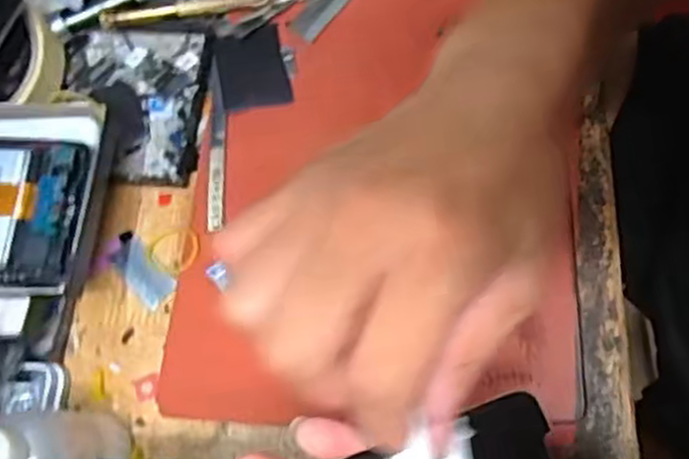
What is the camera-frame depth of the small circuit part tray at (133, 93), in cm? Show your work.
Edges: (139, 31), (139, 184)
Real span across the view: about 8.7 cm
Span in pixels = 184 - 31 = 153 px
Focal length: about 770 px
Distance = focal length * real span / span in pixels = 770 * 8.7 / 153 = 43.8 cm
